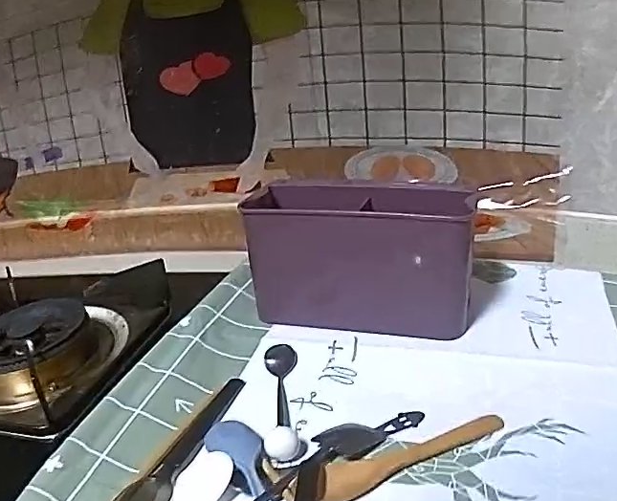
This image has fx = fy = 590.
How far away does point (498,337) sit from the point where this was shot? Measure in centimeters. A rough figure will do.
=> 46 cm
Point (556,478) or point (256,386): which one is farther away from the camera?
=> point (256,386)
Report the depth value at the purple utensil holder @ (362,272). Measure in centimeters. A rough figure will do.
=> 47 cm
